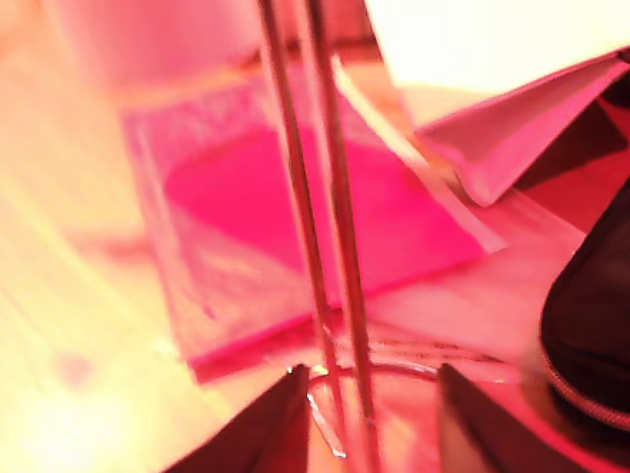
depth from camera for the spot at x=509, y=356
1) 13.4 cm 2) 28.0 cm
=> 2)
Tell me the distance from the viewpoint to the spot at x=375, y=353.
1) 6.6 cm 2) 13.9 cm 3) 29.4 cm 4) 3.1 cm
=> 3)
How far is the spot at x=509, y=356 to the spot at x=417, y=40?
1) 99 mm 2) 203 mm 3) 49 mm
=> 2)
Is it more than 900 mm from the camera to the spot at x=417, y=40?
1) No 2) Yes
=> 1)
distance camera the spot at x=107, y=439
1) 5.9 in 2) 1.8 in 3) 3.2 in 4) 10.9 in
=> 4)
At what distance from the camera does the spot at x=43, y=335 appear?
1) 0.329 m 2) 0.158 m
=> 1)
